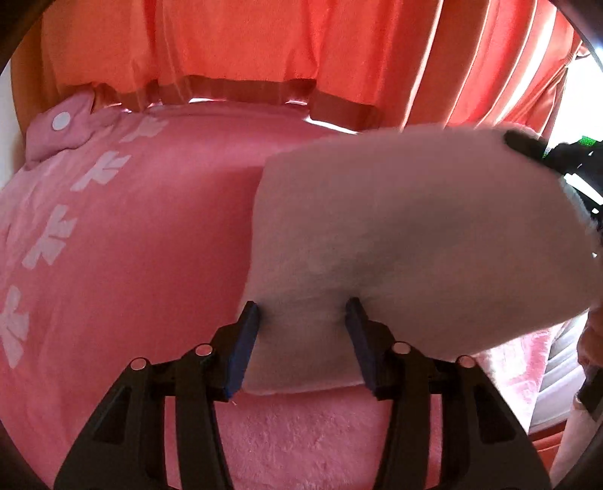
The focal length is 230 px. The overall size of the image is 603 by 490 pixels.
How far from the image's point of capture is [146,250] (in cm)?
20.0

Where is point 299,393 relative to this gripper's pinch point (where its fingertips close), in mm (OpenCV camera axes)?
(-2, 78, 25)

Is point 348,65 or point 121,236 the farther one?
point 348,65

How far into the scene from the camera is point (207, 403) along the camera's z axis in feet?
0.174

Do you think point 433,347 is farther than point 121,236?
No

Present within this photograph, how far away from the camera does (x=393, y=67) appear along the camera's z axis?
317 millimetres

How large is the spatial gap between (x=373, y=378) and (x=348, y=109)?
1.652ft

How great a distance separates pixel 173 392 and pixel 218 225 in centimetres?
19.4

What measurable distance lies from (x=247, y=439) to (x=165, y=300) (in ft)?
0.440

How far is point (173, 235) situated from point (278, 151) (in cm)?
21.1

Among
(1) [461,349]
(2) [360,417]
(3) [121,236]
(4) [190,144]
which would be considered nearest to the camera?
(1) [461,349]

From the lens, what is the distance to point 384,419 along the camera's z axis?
148 millimetres

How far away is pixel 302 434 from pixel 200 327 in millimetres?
118

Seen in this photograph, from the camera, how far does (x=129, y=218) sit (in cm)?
21.6

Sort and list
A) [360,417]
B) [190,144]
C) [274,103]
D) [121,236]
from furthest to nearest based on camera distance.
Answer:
1. [274,103]
2. [190,144]
3. [121,236]
4. [360,417]

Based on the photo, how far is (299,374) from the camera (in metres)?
0.131

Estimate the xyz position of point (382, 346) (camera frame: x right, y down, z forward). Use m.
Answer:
(0.032, 0.039, 0.082)

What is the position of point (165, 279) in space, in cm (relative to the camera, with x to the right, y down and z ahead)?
(-12.5, 2.9, 18.7)

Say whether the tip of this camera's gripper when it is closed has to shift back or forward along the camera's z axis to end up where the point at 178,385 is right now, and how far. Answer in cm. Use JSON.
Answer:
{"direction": "back", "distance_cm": 7.2}

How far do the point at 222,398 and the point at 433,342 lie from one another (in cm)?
12.0

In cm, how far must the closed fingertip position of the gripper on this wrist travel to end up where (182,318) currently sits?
11.0

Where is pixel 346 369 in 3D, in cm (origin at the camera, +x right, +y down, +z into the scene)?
(2.8, 7.5, 12.8)

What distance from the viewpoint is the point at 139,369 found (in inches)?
2.43

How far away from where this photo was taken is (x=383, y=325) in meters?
0.096

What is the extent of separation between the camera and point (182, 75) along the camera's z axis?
352mm

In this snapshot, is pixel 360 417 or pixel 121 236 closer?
pixel 360 417

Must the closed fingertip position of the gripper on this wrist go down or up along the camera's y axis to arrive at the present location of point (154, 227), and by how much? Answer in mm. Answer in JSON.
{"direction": "up", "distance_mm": 58}
